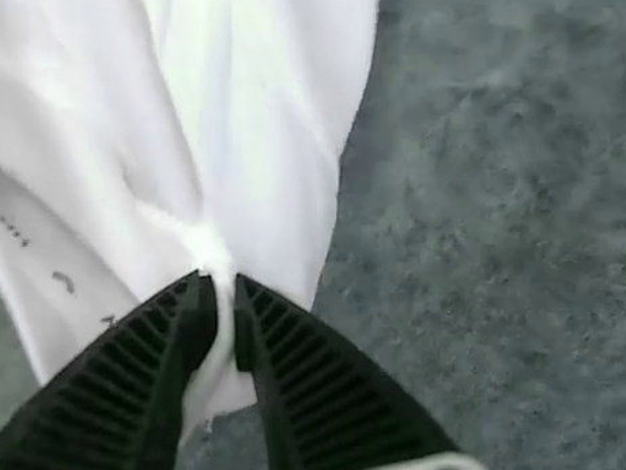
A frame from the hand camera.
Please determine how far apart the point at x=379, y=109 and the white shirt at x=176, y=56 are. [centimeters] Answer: 4.9 centimetres
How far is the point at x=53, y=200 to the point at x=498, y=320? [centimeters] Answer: 12.1 centimetres
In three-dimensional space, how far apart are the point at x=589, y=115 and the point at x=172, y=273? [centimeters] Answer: 10.9 centimetres
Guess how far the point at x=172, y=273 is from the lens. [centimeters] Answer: 14.0 centimetres
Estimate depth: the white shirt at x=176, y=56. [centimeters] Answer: 12.6 centimetres
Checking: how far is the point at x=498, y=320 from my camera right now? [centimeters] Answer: 17.6 centimetres
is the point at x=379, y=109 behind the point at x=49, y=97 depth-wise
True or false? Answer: True
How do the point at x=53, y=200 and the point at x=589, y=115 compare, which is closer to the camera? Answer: The point at x=53, y=200
